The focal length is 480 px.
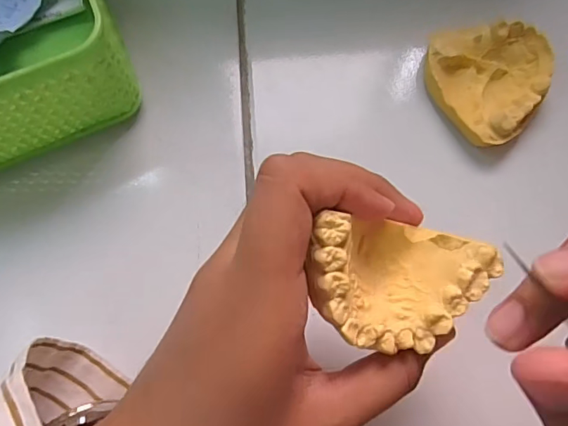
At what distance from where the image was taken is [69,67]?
0.200 meters

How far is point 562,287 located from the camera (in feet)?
0.305

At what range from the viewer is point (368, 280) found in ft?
0.523

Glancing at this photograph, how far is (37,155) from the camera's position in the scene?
0.246 m

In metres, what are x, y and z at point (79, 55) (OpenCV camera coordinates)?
(-0.083, -0.064, 0.197)

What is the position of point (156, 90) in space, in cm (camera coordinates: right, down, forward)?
(-8.5, -8.2, 32.2)

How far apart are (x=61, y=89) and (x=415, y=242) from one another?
0.530 ft

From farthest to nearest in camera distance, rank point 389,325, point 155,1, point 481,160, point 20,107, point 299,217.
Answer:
point 155,1
point 481,160
point 20,107
point 389,325
point 299,217

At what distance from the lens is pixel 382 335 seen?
0.487ft

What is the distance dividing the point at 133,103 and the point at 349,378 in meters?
0.173

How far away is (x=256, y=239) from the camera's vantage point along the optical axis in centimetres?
13.2

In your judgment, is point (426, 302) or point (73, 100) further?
point (73, 100)

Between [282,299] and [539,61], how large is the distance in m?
0.200

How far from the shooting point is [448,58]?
0.245 meters

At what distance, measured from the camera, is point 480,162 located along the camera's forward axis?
24.4 centimetres

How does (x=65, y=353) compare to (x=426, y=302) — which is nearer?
(x=426, y=302)

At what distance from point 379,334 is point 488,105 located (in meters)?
0.153

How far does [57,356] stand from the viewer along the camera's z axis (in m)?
0.211

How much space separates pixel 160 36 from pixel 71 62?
12.9 centimetres

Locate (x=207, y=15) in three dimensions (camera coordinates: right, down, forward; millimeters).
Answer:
(-51, -132, 320)

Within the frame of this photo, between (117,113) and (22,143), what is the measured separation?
4.6 cm

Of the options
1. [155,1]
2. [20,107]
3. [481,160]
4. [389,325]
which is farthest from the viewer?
[155,1]

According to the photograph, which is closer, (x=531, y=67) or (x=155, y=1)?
(x=531, y=67)
